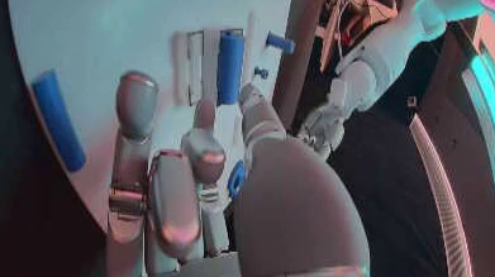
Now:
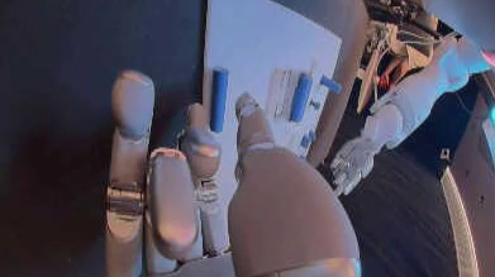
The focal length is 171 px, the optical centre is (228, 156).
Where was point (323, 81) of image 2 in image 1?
[270, 41]
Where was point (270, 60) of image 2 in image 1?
[161, 22]
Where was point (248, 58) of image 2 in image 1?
[112, 31]
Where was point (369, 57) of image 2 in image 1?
[328, 14]
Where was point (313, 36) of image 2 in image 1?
out of view
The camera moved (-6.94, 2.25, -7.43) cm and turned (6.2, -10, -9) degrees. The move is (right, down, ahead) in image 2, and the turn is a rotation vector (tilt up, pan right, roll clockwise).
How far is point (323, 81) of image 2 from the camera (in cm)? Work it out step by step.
In image 1: (270, 41)
Lens distortion: too large to triangulate
Estimated depth ≈ 30.7 cm
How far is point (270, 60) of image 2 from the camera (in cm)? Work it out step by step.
In image 1: (161, 22)
Lens distortion: too large to triangulate
Estimated depth ≈ 19.6 cm
